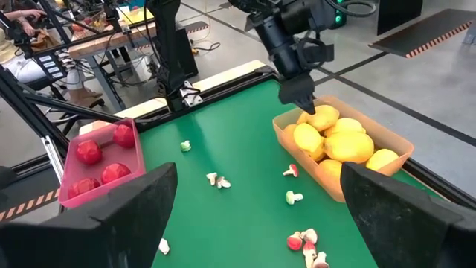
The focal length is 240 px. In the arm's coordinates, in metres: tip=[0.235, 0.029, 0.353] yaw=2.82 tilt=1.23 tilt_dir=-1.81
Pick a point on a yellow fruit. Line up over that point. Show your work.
Yellow fruit: pixel (347, 145)
Where the gripper would land: below the image
Gap right in the image ≈ 0.154 m
Gap up in the image ≈ 0.294 m
Image right, in the arm's axes = (cos(yaw), sin(yaw)) = (cos(2.82), sin(2.82)) = (-0.949, 0.316)
Image up, in the arm's axes = (-sin(yaw), cos(yaw)) = (-0.316, -0.949)
Move = gap right · image right + gap up · image up = 0.154 · (-0.949, 0.316) + 0.294 · (-0.316, -0.949) = (-0.239, -0.230) m
Goal = tip + move = (0.235, 0.029) + (-0.239, -0.230) = (-0.004, -0.201) m
Distance to move = √((-0.239)² + (-0.230)²) = 0.332 m
Lined up already (within 0.02 m)? 0.332 ≥ 0.02, so no
